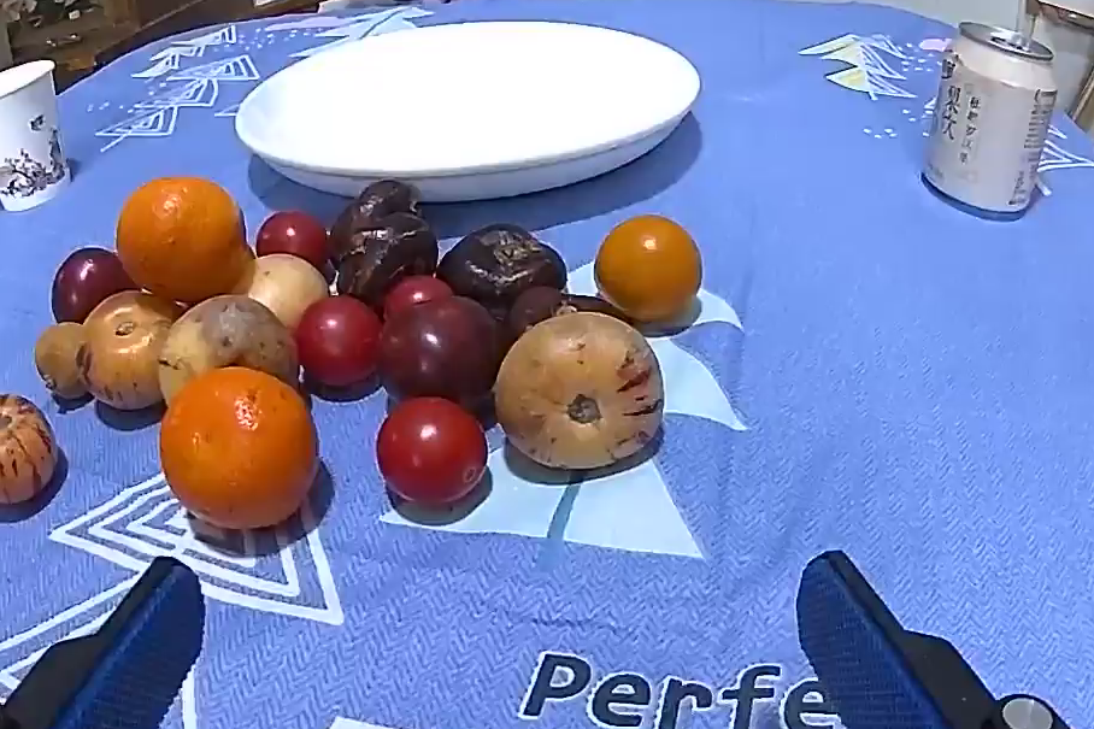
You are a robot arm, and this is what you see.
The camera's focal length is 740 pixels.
- If I exchange the positions of the paper cup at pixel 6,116 and the red tomato at pixel 428,442, which way does the red tomato at pixel 428,442 travel in this photo, left or right?
- left
- If someone looked at this image through the back of the sheet, on which side of the paper cup would they see the tan fruit at pixel 228,333, left or right?
- left
- With only the camera's flash as light, would the tan fruit at pixel 228,333 receive less flash light than the paper cup?
- no
- Turn this picture upside down. Is the red tomato at pixel 428,442 then on the left or right of the tan fruit at pixel 228,333?
- left
- Towing the red tomato at pixel 428,442 and the paper cup away from the lens together, is the red tomato at pixel 428,442 the trailing one?
- yes
